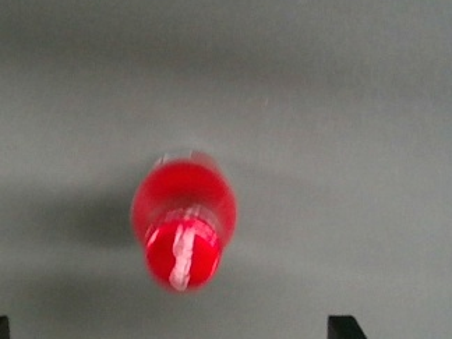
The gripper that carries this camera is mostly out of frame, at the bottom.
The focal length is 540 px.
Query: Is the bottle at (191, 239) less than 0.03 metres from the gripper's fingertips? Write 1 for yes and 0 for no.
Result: 0
